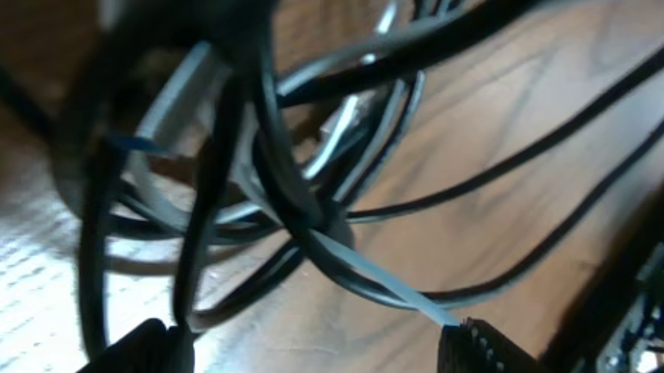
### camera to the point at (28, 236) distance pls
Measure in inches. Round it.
about 5 inches

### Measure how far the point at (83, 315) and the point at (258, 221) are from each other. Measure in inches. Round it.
about 2 inches

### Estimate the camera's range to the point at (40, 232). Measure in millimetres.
about 122 millimetres

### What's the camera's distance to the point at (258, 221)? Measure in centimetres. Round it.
about 16 centimetres

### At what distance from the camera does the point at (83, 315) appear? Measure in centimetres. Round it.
about 13 centimetres

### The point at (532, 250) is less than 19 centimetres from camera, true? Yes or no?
no

